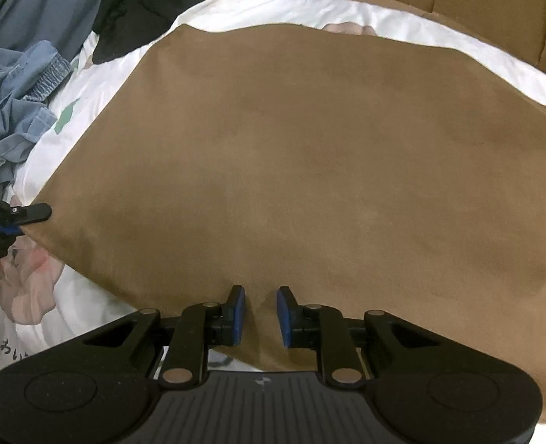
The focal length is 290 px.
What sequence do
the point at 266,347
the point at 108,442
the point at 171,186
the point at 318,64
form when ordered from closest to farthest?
the point at 108,442
the point at 266,347
the point at 171,186
the point at 318,64

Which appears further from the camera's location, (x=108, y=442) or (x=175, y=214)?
(x=175, y=214)

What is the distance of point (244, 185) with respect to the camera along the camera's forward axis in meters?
0.226

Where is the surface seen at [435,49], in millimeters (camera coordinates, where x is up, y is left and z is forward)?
(211, -201, 264)

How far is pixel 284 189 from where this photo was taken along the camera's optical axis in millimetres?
219

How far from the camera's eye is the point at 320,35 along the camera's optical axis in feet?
0.973

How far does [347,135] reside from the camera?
23.3 cm

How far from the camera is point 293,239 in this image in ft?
0.654

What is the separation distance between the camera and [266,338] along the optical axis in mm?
157

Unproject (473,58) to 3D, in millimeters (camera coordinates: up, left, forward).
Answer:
(204, -253, 250)

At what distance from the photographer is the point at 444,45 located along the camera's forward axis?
0.275m

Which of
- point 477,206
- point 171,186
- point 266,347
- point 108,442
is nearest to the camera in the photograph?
point 108,442

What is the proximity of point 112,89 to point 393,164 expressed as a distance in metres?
0.348

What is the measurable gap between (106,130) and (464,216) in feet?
1.192

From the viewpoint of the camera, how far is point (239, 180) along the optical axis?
0.752 feet

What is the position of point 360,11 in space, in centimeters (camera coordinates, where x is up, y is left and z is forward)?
(31.2, -13.2, 32.9)

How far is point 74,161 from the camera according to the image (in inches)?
10.57

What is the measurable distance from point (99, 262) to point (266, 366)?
0.538 ft

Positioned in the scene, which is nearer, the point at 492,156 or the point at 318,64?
the point at 492,156

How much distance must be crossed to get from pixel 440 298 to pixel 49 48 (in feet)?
2.103

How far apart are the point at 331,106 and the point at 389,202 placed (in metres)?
0.109

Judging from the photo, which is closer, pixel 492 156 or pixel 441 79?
pixel 492 156

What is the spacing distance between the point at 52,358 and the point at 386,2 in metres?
0.605
